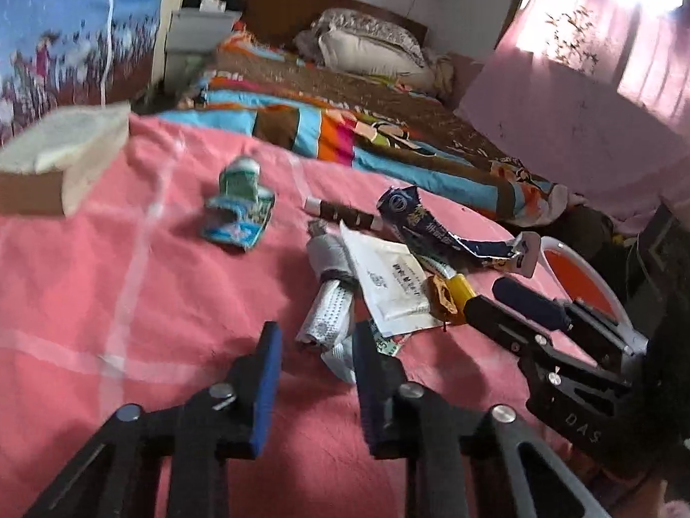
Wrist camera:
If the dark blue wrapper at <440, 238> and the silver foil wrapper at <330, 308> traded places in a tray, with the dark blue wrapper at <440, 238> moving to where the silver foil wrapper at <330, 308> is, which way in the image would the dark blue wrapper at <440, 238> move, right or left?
left
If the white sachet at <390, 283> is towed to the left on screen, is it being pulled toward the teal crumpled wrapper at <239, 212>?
yes
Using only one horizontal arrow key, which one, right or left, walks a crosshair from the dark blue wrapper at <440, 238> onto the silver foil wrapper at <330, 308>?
left
